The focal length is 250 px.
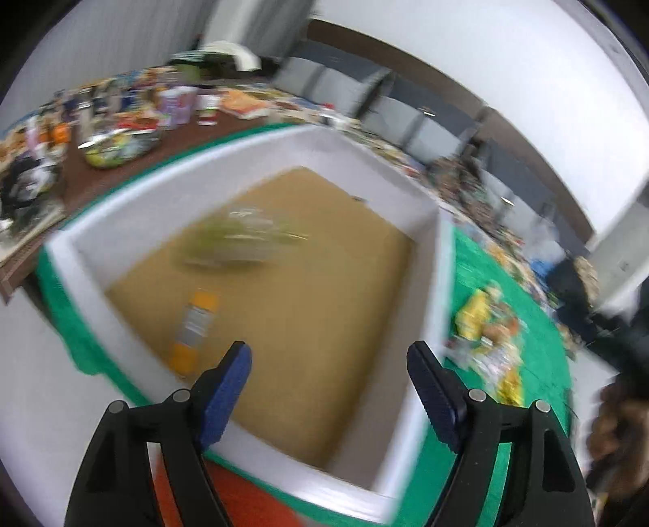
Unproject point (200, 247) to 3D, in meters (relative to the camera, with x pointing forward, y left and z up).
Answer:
(0.268, 0.150, 0.037)

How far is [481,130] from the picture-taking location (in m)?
1.08

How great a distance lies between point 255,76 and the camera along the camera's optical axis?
1.16 m

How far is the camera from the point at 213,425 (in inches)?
2.47

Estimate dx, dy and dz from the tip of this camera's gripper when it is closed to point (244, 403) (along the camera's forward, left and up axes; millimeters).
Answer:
(66, 74, -77)

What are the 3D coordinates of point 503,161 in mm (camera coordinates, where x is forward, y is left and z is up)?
(1067, -1021, 679)

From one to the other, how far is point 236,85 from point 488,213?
151.3 centimetres

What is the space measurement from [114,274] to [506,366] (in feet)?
1.94

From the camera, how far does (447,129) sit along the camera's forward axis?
107.1 centimetres

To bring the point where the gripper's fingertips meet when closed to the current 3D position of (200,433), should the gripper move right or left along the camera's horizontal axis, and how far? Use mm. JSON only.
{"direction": "left", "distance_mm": 36}

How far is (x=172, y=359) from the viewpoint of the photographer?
188mm

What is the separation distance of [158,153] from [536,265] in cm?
186.5

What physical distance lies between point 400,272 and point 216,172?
0.31 m

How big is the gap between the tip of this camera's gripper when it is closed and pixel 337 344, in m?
0.15

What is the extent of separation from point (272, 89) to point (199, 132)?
90.3 cm

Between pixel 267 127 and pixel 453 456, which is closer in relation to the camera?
pixel 453 456

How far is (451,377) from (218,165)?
313 mm

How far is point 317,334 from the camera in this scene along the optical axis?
0.887ft

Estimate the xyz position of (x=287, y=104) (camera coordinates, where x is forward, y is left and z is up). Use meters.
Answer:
(1.009, 0.198, 0.864)

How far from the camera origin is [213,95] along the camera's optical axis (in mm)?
572

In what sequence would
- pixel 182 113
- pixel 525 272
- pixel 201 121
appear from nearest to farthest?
pixel 182 113
pixel 201 121
pixel 525 272

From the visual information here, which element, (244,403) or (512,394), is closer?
(244,403)

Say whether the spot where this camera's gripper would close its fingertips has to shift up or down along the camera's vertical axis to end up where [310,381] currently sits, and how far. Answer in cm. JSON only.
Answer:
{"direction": "down", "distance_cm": 6.7}

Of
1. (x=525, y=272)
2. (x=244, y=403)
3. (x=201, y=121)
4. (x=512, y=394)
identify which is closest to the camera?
(x=244, y=403)

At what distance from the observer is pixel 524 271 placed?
102.1 cm

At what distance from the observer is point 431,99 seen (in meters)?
1.04
